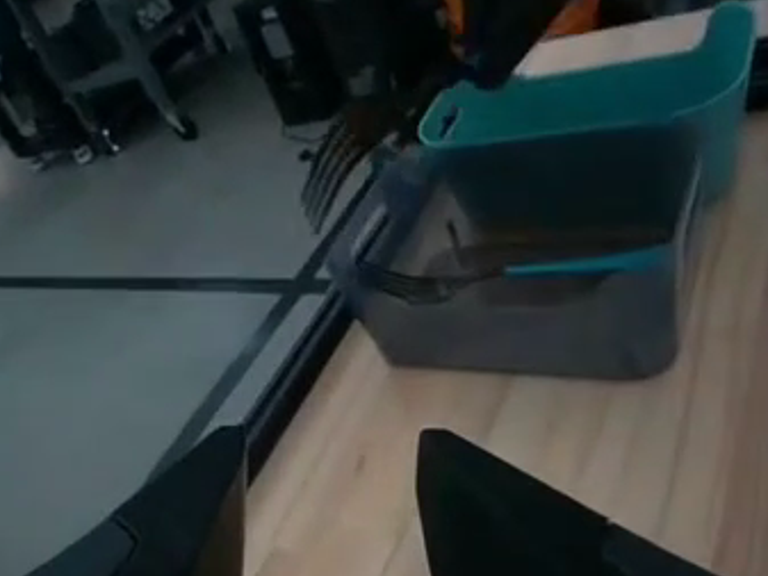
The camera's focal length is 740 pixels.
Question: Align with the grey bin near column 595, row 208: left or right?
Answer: Right

